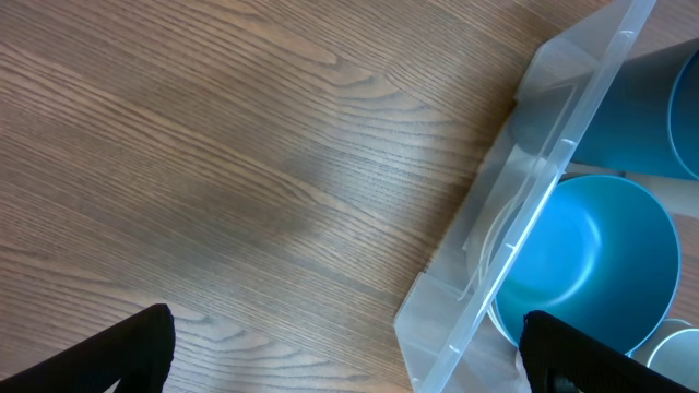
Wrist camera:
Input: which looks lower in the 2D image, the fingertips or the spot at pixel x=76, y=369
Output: The spot at pixel x=76, y=369
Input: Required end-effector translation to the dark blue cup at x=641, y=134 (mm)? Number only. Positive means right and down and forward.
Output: [179, -12, 140]
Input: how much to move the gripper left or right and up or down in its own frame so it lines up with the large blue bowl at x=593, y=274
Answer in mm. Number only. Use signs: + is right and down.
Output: [248, 156]
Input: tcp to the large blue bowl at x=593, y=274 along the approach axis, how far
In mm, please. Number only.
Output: 217
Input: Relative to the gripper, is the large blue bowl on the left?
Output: No
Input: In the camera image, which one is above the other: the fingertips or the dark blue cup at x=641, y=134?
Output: The dark blue cup at x=641, y=134
